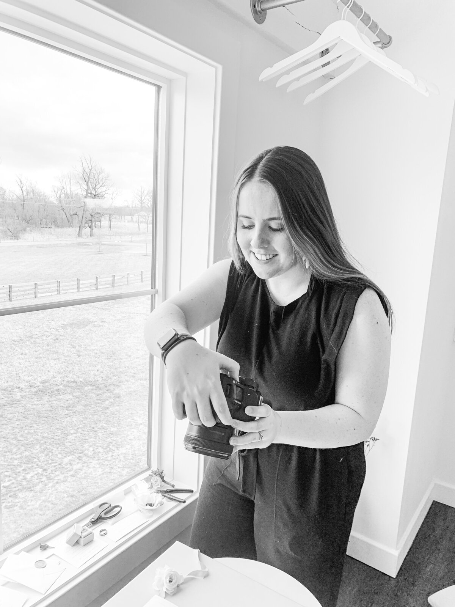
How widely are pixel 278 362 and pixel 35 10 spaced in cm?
101

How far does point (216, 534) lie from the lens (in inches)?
48.5

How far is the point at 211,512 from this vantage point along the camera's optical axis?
1.24 meters

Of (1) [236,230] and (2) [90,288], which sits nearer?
(1) [236,230]

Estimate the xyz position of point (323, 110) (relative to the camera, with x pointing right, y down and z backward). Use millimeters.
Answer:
(411, -825, -1987)

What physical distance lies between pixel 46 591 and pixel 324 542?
0.73 m

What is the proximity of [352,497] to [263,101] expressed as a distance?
4.30 ft

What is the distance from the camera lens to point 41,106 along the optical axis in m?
1.22

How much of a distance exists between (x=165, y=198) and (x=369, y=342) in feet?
3.02

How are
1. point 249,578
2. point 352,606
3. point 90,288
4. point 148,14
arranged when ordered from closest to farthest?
1. point 249,578
2. point 148,14
3. point 90,288
4. point 352,606

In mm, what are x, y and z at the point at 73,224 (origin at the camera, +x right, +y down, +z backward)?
(-452, -231, -1362)

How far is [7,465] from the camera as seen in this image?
1286mm

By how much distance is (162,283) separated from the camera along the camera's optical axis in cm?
166

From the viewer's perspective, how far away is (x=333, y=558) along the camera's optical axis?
1.13 m

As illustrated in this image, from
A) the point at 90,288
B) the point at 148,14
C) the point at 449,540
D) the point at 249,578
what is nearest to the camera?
the point at 249,578

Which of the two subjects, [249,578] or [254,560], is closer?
[249,578]

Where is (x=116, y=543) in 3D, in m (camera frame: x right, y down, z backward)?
(-0.34, 0.74, -1.42)

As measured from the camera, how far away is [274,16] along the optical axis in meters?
1.56

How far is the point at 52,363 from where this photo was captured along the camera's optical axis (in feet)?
4.50

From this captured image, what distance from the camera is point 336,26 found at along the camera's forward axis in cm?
111

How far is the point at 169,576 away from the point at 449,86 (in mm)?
1760

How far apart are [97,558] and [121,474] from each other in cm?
35

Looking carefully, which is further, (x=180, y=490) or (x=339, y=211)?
(x=339, y=211)
